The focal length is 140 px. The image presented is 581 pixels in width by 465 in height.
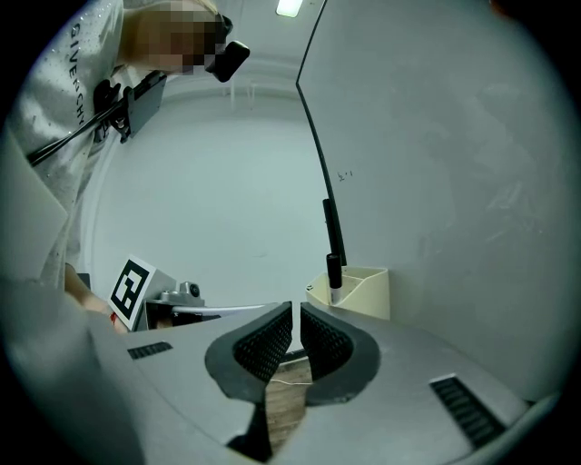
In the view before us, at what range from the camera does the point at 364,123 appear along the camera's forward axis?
194mm

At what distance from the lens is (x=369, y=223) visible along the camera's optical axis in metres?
0.227

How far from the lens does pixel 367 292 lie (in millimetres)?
165

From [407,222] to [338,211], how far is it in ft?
0.554

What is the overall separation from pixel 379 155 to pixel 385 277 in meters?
0.195

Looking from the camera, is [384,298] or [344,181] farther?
[344,181]

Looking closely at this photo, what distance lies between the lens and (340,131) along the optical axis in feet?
0.856

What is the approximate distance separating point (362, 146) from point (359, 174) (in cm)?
5.4

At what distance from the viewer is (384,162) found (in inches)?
6.99

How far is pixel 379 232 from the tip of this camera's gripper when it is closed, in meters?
0.189

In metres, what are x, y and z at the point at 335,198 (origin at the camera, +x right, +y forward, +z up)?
(0.106, 0.318, 0.082)

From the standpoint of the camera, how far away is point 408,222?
153 mm

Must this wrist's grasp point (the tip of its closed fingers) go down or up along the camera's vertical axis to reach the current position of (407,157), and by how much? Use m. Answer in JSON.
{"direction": "up", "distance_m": 0.155}

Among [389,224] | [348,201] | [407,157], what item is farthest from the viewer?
[348,201]

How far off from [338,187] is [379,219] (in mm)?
136

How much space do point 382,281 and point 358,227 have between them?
0.112 m

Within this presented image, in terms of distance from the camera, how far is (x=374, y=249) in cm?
21.7

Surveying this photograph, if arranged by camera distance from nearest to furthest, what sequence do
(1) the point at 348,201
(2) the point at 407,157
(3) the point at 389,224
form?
(2) the point at 407,157 → (3) the point at 389,224 → (1) the point at 348,201

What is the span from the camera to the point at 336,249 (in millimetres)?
321

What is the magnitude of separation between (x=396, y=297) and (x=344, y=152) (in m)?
0.297

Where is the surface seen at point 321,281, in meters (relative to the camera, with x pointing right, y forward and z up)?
(0.063, 0.271, -0.103)

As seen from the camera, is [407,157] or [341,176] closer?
[407,157]

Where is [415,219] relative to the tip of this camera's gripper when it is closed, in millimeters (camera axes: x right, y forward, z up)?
(170, 37, 70)

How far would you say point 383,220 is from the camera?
0.195 metres

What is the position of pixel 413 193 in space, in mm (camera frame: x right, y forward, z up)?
(161, 142, 51)

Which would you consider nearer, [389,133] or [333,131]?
[389,133]
